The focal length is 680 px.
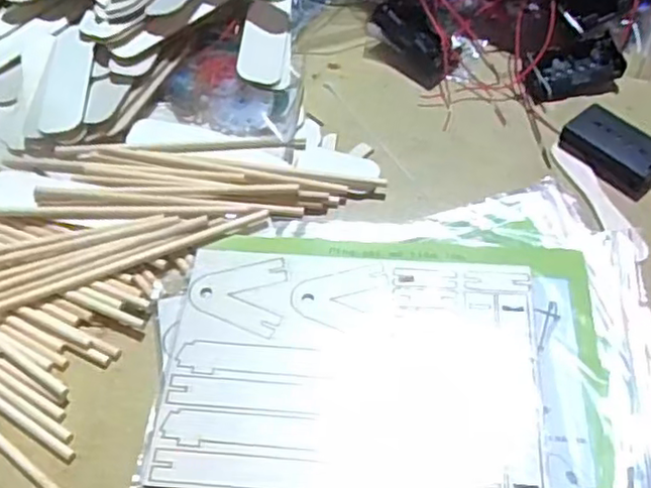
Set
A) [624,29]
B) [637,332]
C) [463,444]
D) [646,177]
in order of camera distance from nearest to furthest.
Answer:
[463,444]
[637,332]
[646,177]
[624,29]

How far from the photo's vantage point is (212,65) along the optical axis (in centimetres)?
45.4

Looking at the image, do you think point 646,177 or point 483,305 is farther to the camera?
point 646,177

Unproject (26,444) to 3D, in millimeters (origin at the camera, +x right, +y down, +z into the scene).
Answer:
(-143, 96, 324)

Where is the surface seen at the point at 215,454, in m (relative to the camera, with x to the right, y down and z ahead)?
(-0.051, 0.097, 0.310)

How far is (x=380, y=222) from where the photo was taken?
15.37 inches

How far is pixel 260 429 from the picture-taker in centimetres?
31.6

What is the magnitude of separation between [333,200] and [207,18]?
161 mm

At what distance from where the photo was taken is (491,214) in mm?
387

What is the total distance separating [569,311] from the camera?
0.343 m

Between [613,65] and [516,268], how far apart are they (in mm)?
174

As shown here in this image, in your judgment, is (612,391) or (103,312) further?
(103,312)

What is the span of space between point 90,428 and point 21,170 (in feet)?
0.547

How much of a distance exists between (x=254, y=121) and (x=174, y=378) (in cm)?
17.0

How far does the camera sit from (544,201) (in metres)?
0.388

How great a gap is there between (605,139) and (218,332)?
0.250 meters

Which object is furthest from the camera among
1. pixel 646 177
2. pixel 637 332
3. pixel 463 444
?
pixel 646 177

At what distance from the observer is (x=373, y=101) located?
45.1 cm

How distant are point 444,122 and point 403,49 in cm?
6.1

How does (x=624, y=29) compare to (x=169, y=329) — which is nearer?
(x=169, y=329)

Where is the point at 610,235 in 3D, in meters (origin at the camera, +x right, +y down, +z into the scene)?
(0.155, -0.005, 0.369)

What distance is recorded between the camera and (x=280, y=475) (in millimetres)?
304

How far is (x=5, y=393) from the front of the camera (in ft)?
1.102
